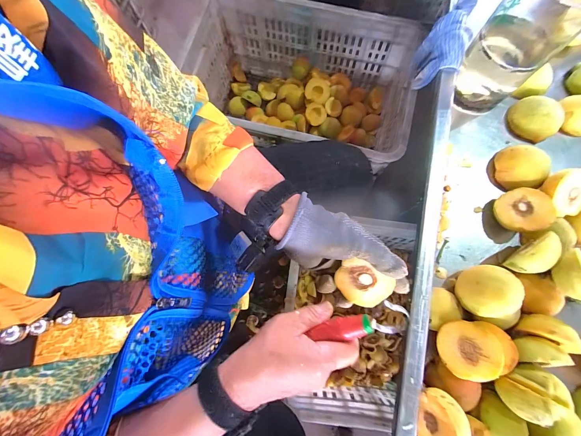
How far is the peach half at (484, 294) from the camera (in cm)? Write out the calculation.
Opposite edges: (453, 291), (524, 291)
Physical span ≈ 8.5 cm
Apparent span = 524 - 453 = 71 px
Focal length ≈ 270 px
Depth = focal length × physical span / apparent span = 270 × 8.5 / 71 = 32.3 cm
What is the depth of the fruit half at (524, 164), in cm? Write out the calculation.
Opposite edges: (492, 167), (551, 167)
Physical span ≈ 8.2 cm
Apparent span = 551 - 492 = 59 px
Depth = focal length × physical span / apparent span = 270 × 8.2 / 59 = 37.5 cm
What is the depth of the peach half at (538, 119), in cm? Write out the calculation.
Opposite edges: (504, 118), (564, 118)
Physical span ≈ 8.8 cm
Apparent span = 564 - 504 = 60 px
Depth = focal length × physical span / apparent span = 270 × 8.8 / 60 = 39.6 cm
